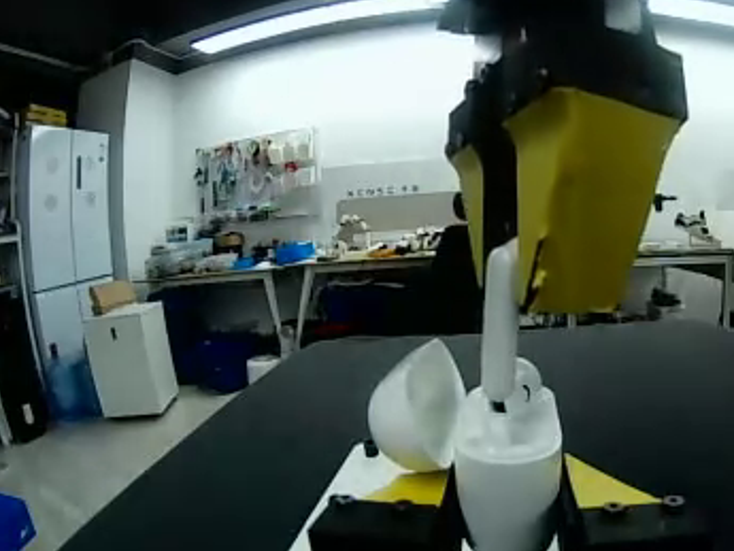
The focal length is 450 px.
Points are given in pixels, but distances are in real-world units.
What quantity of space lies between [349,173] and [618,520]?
10.718ft

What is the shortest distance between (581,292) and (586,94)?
0.111 feet

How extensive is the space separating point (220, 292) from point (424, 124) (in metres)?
1.999

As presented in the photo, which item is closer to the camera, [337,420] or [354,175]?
[337,420]

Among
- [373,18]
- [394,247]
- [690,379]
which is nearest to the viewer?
[690,379]

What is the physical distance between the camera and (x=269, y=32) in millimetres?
2966

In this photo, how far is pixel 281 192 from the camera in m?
3.385

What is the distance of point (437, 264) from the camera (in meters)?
2.111

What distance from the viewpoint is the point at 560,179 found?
0.206 ft

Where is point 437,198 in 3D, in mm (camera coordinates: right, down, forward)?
(469, -524, 3029)

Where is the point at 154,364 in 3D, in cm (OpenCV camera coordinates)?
(-131.0, 49.1, 244.2)

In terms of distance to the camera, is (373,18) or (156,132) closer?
(373,18)

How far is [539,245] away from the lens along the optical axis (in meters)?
0.068

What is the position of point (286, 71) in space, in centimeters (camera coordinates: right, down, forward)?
(-75.3, -160.9, 335.8)

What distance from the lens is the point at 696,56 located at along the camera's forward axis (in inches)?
94.53

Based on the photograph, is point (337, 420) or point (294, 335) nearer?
point (337, 420)

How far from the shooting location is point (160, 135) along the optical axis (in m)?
3.585

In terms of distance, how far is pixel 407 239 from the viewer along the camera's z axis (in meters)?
3.002

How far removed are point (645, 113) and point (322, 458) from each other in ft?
1.202

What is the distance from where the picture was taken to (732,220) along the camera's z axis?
2.030 m

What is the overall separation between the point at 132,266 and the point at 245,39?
6.194ft

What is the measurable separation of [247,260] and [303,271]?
0.443 metres

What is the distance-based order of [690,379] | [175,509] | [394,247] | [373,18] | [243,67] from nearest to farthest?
1. [175,509]
2. [690,379]
3. [394,247]
4. [373,18]
5. [243,67]
